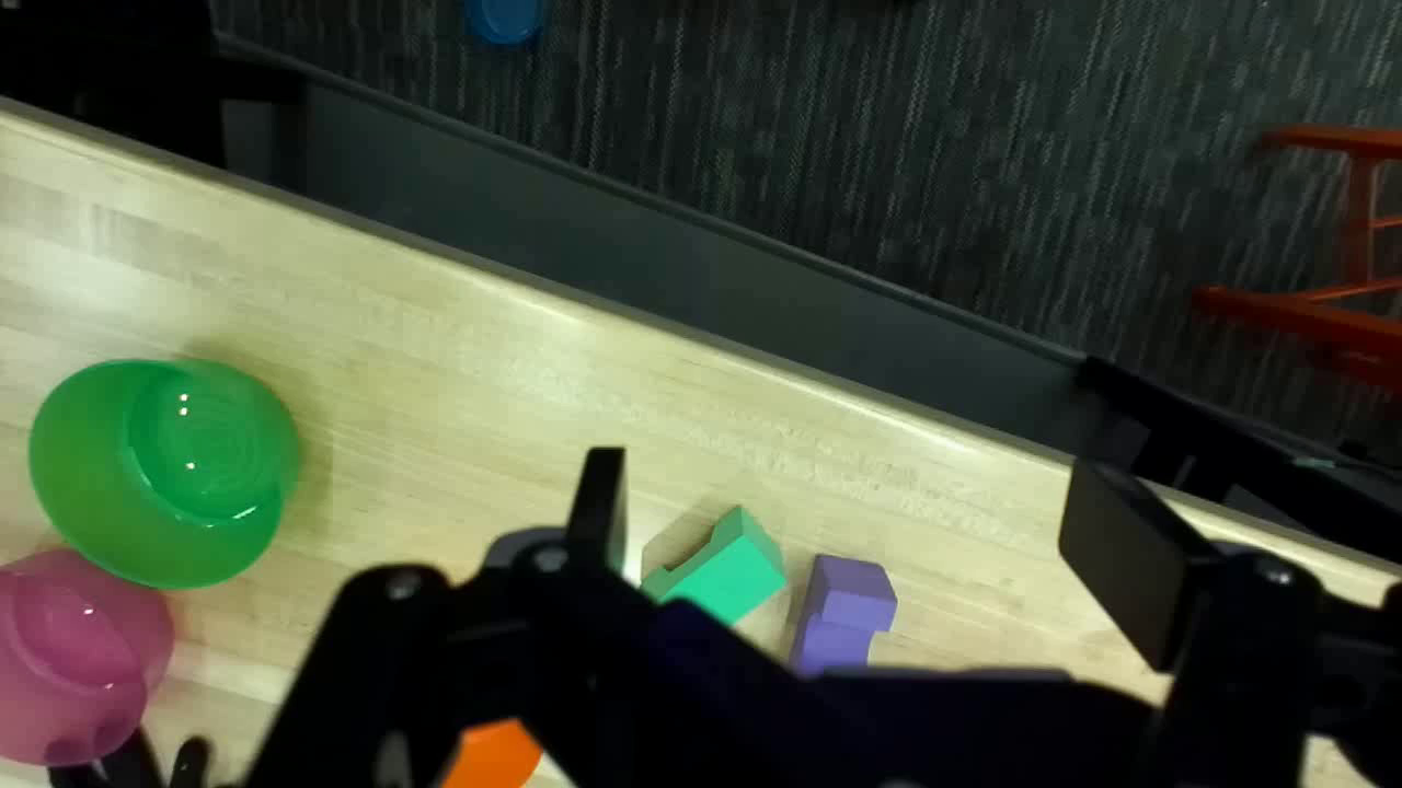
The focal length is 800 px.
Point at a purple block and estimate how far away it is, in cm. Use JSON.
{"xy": [845, 605], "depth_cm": 41.4}
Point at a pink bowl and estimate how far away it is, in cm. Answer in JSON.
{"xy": [83, 650], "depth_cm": 47.1}
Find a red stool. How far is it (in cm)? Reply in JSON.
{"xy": [1293, 313], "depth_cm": 121.2}
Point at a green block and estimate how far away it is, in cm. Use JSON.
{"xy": [723, 575], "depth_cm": 41.2}
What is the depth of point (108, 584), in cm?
45.3
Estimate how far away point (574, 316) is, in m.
0.415
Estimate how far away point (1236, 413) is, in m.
1.515
